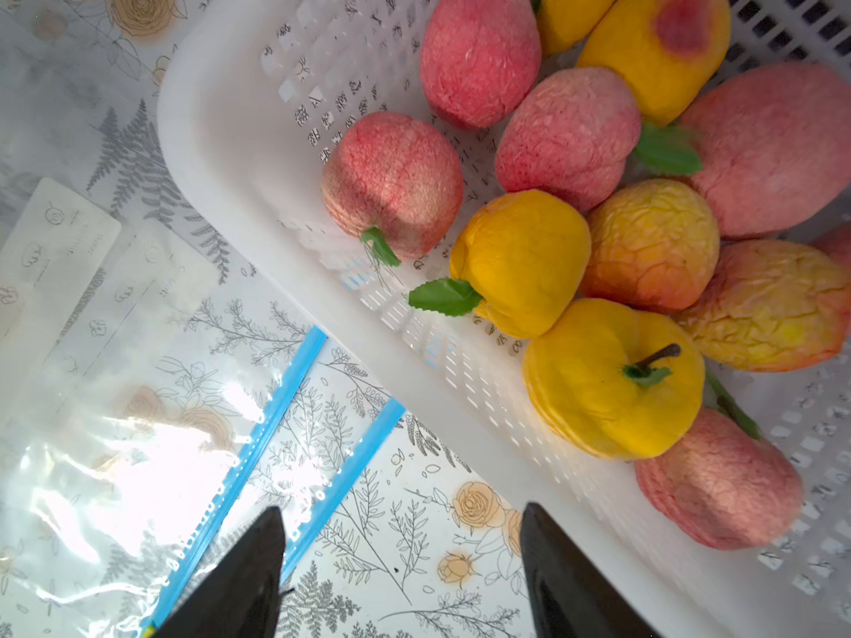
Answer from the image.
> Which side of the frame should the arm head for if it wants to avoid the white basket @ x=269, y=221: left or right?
right
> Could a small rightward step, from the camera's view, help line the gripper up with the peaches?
yes
